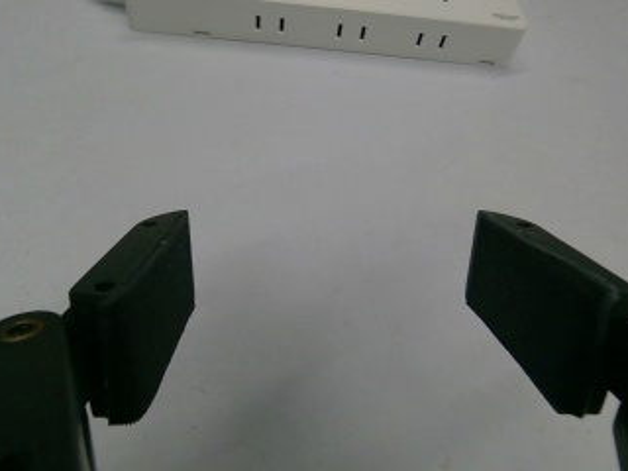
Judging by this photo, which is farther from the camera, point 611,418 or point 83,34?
point 83,34

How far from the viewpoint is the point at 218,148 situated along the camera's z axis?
0.188 metres

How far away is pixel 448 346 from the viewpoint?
0.487ft

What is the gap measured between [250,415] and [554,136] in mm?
195

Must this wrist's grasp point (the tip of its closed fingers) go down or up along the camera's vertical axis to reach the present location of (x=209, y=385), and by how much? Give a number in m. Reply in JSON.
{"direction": "down", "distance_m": 0.045}

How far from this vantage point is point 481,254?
0.329 ft

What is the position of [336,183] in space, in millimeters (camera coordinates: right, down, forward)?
(10, -22, 184)

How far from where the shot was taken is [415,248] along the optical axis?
0.170 meters

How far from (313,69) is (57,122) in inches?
4.96

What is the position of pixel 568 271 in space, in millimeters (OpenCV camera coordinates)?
(46, 7, 79)

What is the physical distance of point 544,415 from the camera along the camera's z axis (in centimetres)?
13.9

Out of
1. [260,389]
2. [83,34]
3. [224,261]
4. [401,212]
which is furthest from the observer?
[83,34]

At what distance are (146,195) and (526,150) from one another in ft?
0.580

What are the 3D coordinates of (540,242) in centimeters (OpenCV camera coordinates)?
(4.6, 0.1, 8.6)

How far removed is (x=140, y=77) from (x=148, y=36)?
3.5 cm

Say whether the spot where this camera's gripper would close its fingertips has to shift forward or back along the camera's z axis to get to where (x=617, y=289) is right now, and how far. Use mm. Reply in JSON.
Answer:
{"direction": "back", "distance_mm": 40}

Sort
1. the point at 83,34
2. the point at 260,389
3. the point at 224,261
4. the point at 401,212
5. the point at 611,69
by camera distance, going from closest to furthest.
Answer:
the point at 260,389, the point at 224,261, the point at 401,212, the point at 83,34, the point at 611,69

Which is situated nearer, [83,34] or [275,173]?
[275,173]

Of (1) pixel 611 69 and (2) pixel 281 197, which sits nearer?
(2) pixel 281 197

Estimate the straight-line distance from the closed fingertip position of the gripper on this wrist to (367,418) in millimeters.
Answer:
60

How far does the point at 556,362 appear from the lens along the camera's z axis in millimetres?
81

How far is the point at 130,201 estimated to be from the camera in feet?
0.552

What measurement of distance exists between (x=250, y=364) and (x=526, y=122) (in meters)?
0.182

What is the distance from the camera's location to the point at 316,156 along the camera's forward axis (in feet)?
0.628

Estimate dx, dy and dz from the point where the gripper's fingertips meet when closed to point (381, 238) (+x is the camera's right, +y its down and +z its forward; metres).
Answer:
(0.020, -0.001, 0.059)

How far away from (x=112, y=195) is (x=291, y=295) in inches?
3.28

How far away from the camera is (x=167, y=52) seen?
0.222 metres
